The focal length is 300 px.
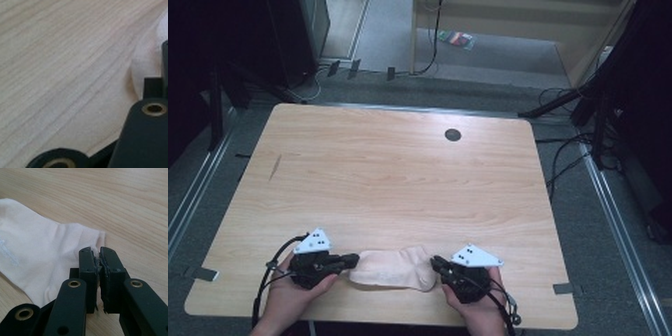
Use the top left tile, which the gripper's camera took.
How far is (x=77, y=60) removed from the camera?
5.29 inches

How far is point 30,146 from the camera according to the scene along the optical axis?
11.9 cm

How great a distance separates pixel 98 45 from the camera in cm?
13.8

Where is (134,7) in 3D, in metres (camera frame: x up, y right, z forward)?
(0.038, 0.025, 0.149)

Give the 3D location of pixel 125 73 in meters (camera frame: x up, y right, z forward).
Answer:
(0.005, 0.018, 0.132)

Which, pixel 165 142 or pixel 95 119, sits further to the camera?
pixel 95 119

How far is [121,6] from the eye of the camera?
149 millimetres

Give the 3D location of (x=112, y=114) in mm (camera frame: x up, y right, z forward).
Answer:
(-12, 12, 125)

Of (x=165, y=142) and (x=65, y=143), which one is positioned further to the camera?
(x=65, y=143)

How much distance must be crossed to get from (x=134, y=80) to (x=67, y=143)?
0.118 feet

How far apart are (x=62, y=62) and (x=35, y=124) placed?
28 millimetres

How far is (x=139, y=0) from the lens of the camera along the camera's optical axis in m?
0.151

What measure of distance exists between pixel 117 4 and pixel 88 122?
61 millimetres

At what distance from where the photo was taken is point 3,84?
0.129 metres

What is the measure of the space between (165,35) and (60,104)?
0.164ft

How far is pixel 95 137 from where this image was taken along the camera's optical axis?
121 mm

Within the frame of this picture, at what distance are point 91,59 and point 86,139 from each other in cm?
3.5

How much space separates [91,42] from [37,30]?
24mm

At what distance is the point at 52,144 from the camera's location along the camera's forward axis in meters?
0.119

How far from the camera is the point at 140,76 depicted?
4.82 inches

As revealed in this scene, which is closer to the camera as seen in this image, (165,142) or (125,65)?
(165,142)
